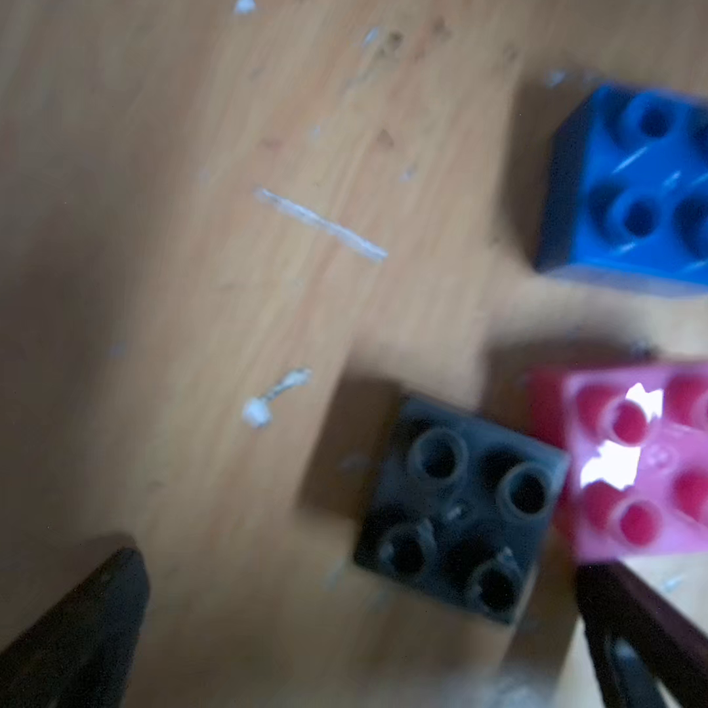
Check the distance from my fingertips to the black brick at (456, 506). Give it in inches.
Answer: about 1.2 inches
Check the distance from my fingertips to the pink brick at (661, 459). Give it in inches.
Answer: about 2.5 inches
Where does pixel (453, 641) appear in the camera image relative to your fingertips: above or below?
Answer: below
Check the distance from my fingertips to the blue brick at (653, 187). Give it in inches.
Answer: about 3.6 inches
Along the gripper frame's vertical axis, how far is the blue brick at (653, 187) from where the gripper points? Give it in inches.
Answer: 2.8 inches up
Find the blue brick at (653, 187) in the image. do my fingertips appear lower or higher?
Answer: lower
